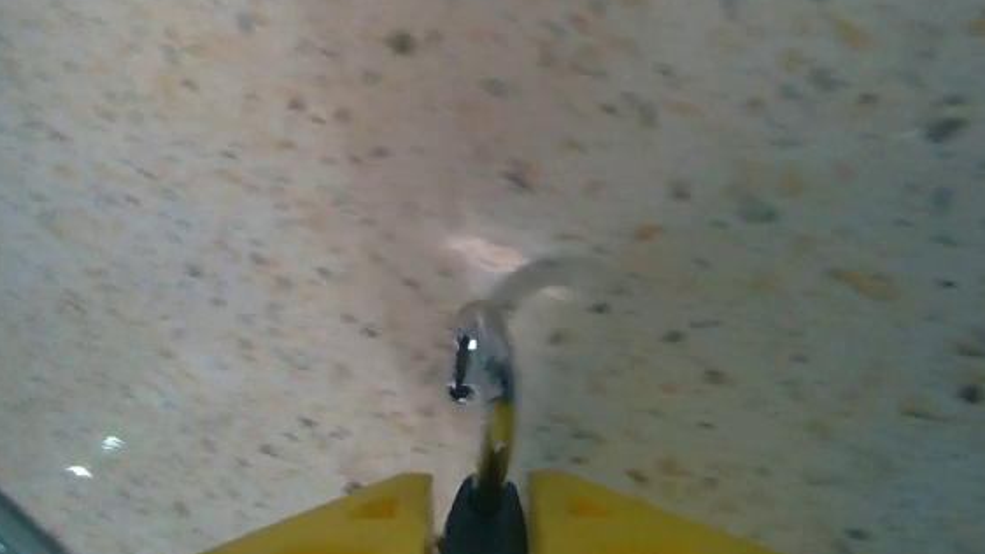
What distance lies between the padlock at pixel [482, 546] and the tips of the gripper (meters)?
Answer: 0.005 meters
